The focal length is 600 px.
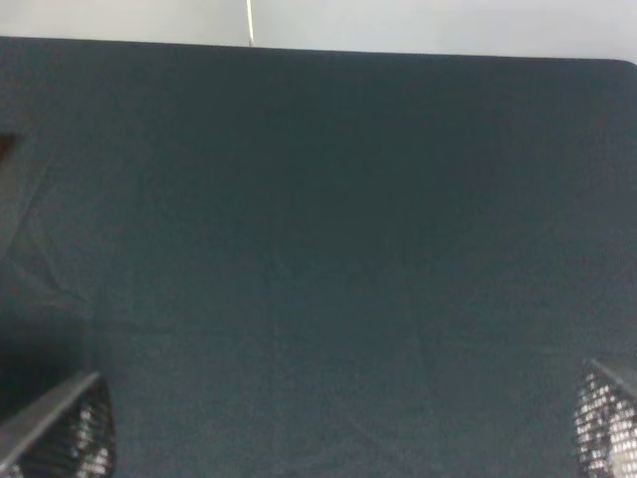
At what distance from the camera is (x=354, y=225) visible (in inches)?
18.67

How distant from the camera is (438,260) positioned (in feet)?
1.491

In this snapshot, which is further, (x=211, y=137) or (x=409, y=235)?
(x=211, y=137)

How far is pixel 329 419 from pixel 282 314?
82mm

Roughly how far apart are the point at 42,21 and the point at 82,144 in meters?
0.181

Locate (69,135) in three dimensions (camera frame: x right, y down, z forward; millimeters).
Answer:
(-219, -91, 532)

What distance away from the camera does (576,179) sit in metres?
0.516

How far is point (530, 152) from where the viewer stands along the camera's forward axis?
537mm

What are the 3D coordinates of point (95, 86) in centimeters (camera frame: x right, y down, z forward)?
(-21.3, -14.6, 57.9)

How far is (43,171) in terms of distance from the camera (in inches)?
19.76

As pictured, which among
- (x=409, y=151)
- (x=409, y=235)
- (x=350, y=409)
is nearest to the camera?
(x=350, y=409)

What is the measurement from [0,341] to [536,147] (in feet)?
1.475

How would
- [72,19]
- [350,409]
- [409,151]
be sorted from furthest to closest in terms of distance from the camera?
[72,19]
[409,151]
[350,409]

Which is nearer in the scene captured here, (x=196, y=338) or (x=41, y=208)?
(x=196, y=338)

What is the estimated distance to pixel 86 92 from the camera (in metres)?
0.573

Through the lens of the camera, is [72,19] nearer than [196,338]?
No

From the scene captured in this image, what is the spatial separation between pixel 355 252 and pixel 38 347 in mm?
226

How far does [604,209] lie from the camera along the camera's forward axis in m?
0.494

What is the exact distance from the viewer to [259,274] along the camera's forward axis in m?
0.440

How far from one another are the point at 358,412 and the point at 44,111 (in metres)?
0.395

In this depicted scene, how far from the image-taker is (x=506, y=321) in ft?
1.380

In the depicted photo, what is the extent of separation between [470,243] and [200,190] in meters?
0.219

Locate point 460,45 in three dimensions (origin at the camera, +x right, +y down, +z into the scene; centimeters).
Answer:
(14.5, -20.3, 63.5)
